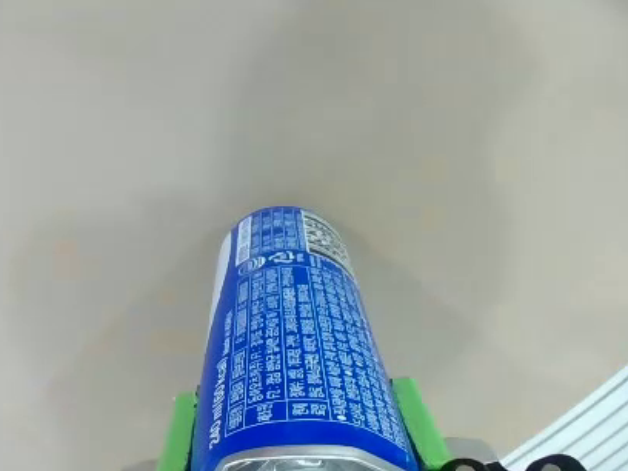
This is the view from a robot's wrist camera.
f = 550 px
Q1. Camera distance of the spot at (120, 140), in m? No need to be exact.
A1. 0.22 metres

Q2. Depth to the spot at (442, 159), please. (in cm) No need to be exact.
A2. 23 centimetres

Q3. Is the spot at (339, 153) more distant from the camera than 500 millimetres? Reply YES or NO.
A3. NO

